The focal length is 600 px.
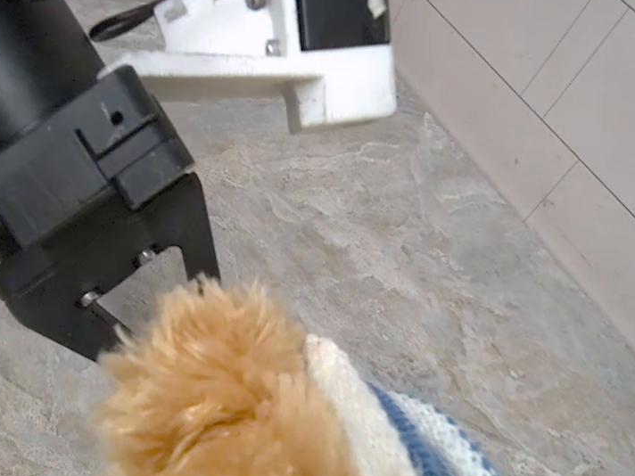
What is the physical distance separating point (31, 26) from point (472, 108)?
670 millimetres

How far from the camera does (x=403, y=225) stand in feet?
1.978

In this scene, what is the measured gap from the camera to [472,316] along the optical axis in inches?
21.74

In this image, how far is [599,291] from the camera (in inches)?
26.56

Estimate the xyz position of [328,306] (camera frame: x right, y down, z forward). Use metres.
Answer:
(0.006, 0.055, 0.487)

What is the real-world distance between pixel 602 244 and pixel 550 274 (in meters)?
0.066

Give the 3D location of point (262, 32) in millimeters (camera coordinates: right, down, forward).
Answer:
(-19, -59, 200)

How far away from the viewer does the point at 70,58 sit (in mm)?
167

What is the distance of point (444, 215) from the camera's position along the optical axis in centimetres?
64.2

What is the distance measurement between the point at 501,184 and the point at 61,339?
0.653 m

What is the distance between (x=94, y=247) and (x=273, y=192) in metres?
0.387

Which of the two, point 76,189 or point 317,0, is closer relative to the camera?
point 76,189

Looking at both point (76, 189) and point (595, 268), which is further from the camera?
point (595, 268)

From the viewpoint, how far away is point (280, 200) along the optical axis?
551 mm

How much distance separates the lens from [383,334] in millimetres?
492

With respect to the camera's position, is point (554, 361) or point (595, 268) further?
point (595, 268)

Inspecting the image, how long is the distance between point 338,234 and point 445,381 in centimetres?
15.3

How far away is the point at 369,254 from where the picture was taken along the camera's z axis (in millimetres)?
552

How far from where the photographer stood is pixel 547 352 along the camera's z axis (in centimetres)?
56.2

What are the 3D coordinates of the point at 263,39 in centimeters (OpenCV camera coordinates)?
(-1.9, -5.7, 20.0)

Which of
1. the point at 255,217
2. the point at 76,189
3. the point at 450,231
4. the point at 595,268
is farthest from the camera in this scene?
the point at 595,268

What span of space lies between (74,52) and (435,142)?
60.6 cm

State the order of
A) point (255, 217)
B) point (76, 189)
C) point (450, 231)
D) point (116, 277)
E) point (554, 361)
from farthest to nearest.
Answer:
point (450, 231), point (554, 361), point (255, 217), point (116, 277), point (76, 189)
